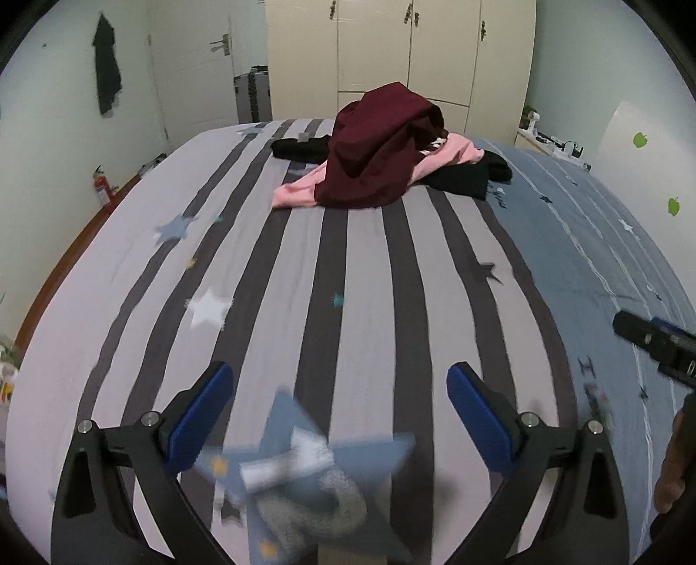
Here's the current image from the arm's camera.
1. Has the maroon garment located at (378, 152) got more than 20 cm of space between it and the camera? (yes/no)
Yes.
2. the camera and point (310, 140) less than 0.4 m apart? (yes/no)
No.
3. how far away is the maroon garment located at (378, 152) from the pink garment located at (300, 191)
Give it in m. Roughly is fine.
That's roughly 0.16 m.
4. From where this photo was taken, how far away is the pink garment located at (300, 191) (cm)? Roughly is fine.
It's roughly 48 cm from the lens.
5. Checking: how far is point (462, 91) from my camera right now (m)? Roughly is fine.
Close to 1.20 m.
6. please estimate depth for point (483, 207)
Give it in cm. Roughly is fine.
About 48 cm.
